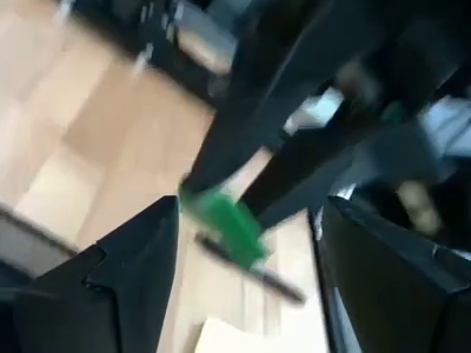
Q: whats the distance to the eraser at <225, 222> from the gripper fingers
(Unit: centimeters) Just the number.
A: 1.6
